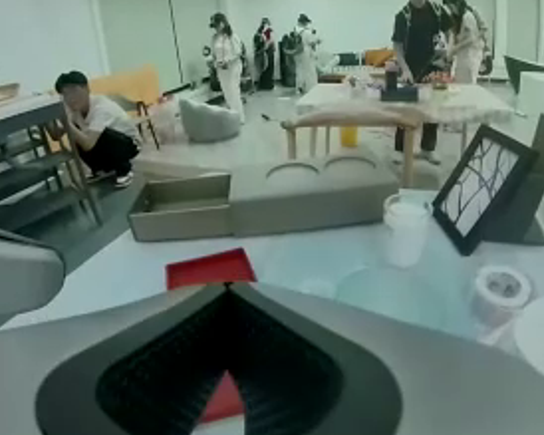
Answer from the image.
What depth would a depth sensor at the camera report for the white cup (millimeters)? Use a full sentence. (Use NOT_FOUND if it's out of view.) The range from the camera to the white cup is 330 millimeters.
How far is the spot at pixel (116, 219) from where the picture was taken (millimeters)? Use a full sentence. Seen from the camera, the spot at pixel (116, 219) lies at a depth of 1614 millimeters.
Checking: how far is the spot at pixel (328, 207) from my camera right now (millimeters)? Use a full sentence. The spot at pixel (328, 207) is at a depth of 421 millimeters.
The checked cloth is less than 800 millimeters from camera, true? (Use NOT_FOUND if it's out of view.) NOT_FOUND
